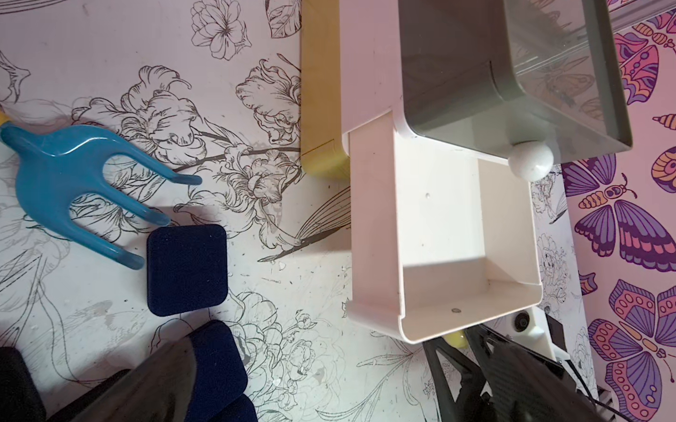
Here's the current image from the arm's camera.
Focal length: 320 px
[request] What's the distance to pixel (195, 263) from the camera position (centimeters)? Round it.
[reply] I'd say 25 centimeters.
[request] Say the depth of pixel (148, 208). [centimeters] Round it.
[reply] The camera is 25 centimeters from pixel (148, 208).
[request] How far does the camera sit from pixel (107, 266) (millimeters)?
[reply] Looks like 234 millimeters.
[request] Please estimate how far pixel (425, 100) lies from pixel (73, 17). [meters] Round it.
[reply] Somewhere around 0.26 meters.
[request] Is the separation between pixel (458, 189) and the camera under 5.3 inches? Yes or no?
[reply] no
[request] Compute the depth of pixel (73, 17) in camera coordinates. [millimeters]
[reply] 229 millimeters, roughly.
